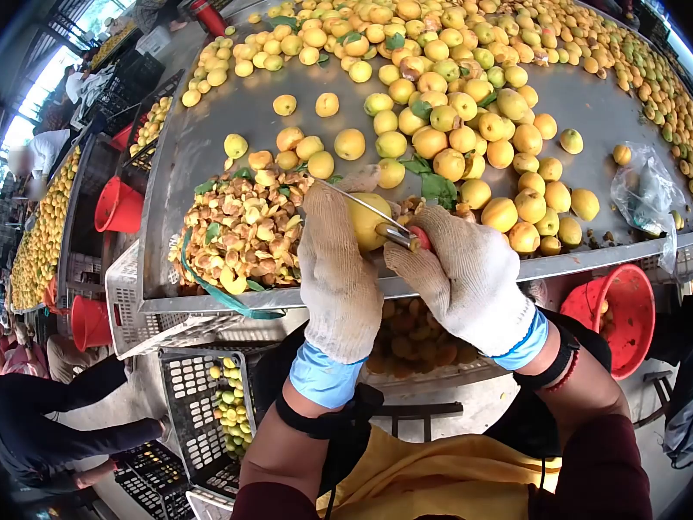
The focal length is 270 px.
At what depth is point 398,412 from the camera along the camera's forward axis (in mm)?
693

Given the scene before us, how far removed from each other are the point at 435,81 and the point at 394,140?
136 millimetres

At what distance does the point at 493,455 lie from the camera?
261 millimetres

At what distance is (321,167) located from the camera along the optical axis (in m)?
0.41

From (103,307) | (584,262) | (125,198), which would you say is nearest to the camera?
(584,262)

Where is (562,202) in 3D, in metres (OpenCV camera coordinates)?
(0.332, -0.090, 0.304)

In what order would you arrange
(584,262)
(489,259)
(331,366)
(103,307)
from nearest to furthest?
(489,259) < (331,366) < (584,262) < (103,307)

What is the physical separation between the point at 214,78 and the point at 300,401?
794mm

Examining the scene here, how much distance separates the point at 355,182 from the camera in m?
0.21

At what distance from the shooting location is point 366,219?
0.19m

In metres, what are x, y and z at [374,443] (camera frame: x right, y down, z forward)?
(0.042, 0.282, 0.340)

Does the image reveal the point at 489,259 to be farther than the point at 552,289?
No

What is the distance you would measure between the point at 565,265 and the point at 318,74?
0.63 m

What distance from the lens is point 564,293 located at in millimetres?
650

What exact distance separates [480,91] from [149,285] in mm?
742

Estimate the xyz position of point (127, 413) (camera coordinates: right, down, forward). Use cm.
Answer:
(-141.3, 97.0, 105.1)

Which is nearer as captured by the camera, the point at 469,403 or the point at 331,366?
the point at 331,366

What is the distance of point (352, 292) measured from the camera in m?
0.18

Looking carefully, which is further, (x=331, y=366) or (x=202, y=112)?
(x=202, y=112)

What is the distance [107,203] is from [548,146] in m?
1.81

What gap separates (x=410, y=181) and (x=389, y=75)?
0.23 m

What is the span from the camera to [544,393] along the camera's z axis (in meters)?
0.18

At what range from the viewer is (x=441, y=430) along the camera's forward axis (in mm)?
671
